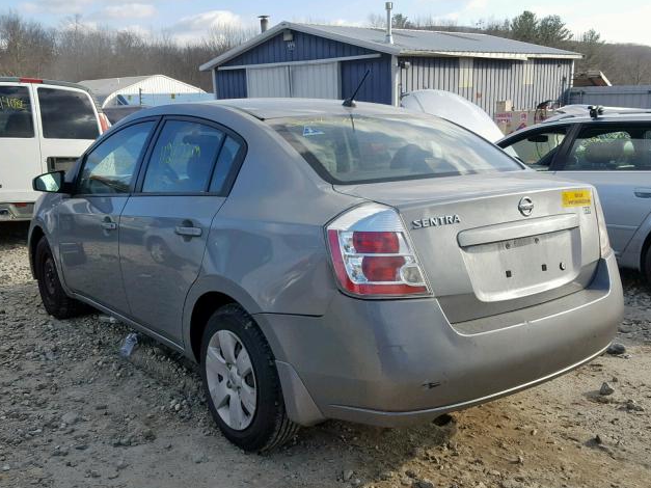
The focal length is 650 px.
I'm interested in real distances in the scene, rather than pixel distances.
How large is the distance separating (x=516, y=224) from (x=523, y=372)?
60 cm

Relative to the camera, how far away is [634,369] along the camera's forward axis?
4.00 meters

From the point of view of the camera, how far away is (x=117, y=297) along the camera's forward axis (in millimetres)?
3951

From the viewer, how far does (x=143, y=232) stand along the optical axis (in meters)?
3.49

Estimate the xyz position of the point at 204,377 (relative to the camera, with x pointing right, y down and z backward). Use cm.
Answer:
(-61, 67, -324)

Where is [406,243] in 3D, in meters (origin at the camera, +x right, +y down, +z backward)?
(0.30, 0.00, -2.43)

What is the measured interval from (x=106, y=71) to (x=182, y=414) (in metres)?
81.3

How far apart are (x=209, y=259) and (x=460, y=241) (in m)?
1.16

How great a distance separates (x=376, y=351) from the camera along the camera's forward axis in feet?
7.81

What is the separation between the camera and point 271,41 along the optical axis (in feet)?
66.8

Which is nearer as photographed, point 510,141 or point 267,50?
point 510,141

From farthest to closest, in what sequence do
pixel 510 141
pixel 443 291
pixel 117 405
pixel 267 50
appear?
1. pixel 267 50
2. pixel 510 141
3. pixel 117 405
4. pixel 443 291

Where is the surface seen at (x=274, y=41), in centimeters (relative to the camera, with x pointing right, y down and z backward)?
(-159, -634, -2025)

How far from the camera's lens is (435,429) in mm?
3230

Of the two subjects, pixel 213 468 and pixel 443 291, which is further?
pixel 213 468

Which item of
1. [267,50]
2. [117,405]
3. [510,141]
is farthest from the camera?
[267,50]

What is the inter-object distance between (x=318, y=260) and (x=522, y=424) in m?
1.57

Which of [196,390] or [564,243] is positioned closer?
[564,243]

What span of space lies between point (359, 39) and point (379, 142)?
14.9m

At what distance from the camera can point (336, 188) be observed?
2.71 m

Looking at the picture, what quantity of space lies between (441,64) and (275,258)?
16.8 meters

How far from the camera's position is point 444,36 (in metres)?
21.9

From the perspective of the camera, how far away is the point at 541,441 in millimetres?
3131
